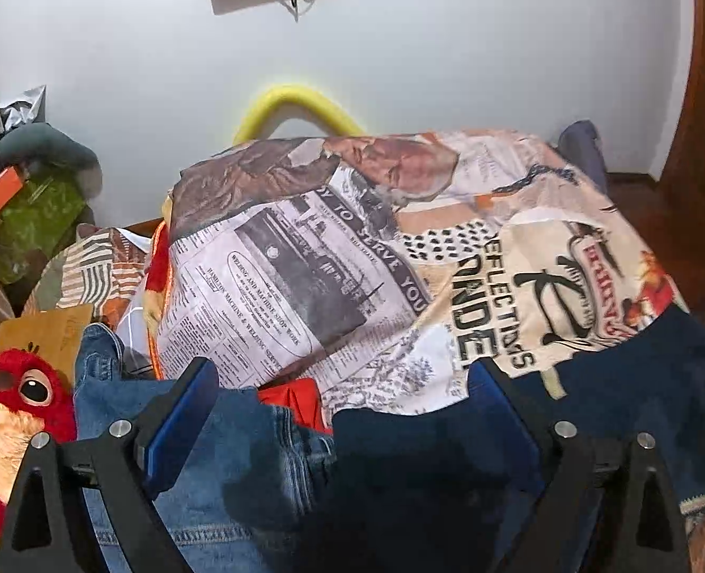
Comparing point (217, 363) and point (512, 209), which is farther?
point (512, 209)

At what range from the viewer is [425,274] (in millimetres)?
367

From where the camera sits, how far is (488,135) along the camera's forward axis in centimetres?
47.4

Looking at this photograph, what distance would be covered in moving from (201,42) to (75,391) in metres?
1.08

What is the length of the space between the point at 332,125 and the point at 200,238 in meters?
0.89

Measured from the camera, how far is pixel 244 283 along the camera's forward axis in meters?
0.31

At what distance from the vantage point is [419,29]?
0.82m

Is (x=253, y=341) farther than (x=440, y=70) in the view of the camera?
No

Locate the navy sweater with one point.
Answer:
(623,396)

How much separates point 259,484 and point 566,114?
1.61 metres

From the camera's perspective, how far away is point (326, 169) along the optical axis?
404 millimetres

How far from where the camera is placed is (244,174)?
0.36 meters

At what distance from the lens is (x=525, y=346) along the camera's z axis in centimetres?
28.2

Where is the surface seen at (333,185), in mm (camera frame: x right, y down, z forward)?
(-24, -128, 397)

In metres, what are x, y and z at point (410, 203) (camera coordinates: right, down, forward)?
(0.078, -0.110, 0.420)

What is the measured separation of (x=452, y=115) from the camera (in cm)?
107.6

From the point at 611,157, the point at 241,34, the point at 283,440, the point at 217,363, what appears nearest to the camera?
the point at 283,440

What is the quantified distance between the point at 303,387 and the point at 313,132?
0.99 m
